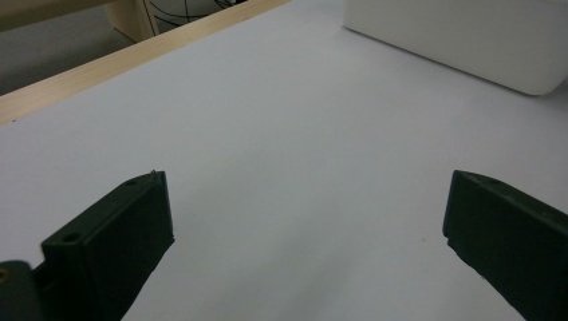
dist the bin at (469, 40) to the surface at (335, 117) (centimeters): 17.2
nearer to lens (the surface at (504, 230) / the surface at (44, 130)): surface at (504, 230)
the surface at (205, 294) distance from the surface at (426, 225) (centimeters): 16.0
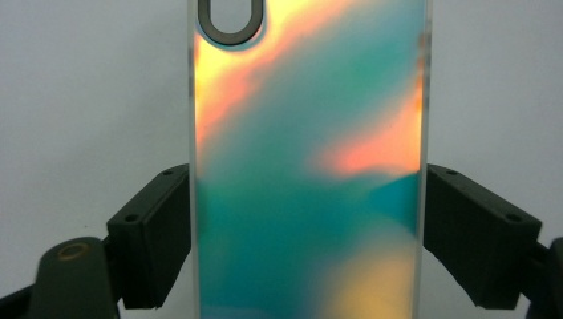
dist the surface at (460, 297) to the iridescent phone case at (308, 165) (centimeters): 10.8
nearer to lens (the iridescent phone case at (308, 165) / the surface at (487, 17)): iridescent phone case at (308, 165)
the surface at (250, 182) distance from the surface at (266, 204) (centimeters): 0.7
